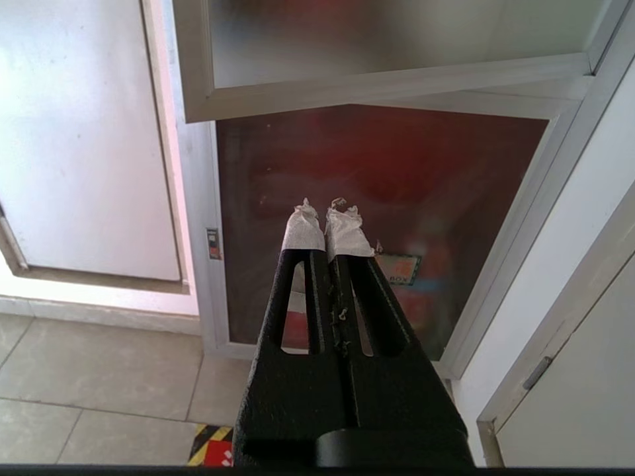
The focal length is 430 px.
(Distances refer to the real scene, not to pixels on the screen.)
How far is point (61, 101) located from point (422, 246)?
86.9 centimetres

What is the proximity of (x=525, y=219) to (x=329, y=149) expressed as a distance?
1.271 feet

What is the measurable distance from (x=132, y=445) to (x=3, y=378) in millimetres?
467

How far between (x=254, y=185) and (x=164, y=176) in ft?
1.205

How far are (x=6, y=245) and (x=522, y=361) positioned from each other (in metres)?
1.381

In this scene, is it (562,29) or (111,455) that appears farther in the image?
(111,455)

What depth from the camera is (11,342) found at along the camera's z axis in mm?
1263

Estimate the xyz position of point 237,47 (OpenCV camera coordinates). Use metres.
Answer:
(-0.080, -0.188, 0.416)

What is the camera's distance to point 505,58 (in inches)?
22.26

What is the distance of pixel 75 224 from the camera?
3.802ft

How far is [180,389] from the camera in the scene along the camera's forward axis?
1206mm

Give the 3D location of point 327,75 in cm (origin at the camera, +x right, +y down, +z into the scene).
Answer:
(1.0, -18.2, 47.6)

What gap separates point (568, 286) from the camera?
0.683 meters

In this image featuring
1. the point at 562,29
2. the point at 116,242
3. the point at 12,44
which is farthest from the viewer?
the point at 116,242

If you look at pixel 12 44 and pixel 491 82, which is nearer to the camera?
pixel 491 82

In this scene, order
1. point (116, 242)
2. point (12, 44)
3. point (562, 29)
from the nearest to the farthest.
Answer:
point (562, 29), point (12, 44), point (116, 242)

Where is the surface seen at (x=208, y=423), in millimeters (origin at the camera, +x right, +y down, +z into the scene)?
(-301, 509, 1142)

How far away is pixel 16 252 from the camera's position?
1235 millimetres

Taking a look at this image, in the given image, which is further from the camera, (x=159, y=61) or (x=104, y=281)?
(x=104, y=281)

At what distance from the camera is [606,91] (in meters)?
0.633

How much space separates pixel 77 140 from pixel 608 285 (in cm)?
110.8

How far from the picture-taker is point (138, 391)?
118.9cm

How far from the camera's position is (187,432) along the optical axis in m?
1.118
